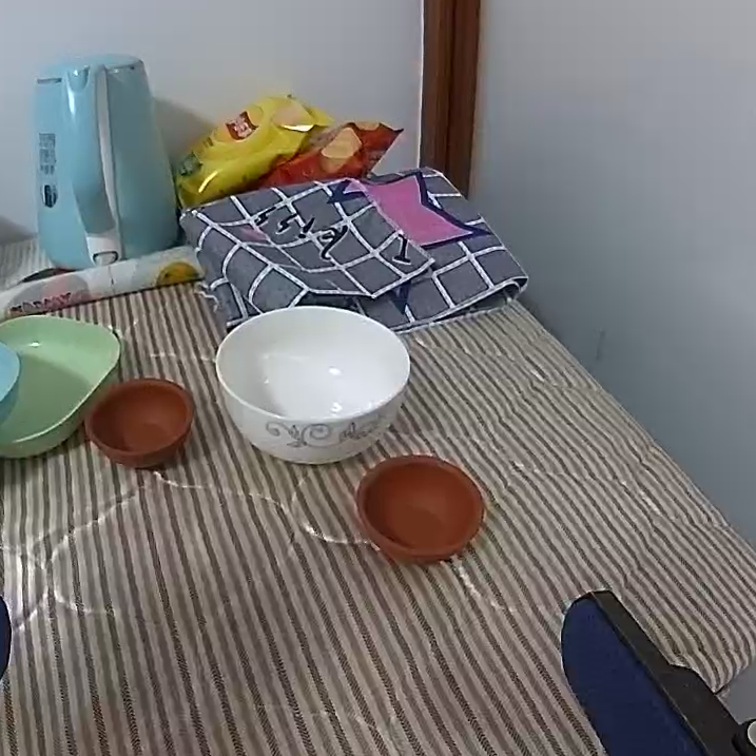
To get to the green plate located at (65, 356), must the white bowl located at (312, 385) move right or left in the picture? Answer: Left
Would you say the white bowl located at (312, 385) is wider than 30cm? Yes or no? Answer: No
